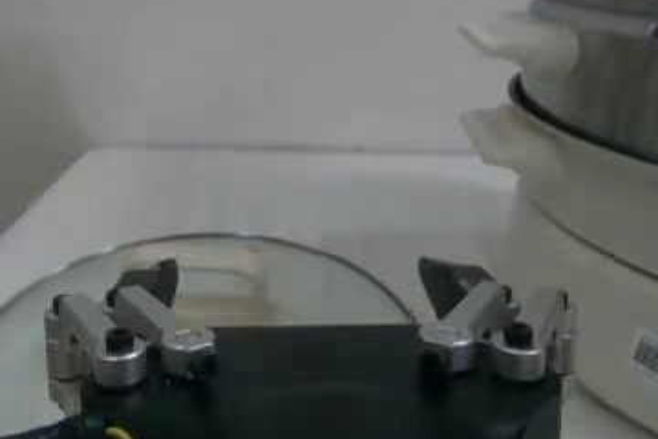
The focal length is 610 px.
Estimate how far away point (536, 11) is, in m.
0.337
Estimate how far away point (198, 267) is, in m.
0.344
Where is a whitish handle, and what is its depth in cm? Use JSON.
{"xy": [521, 39], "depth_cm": 31.2}
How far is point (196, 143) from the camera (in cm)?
71.8
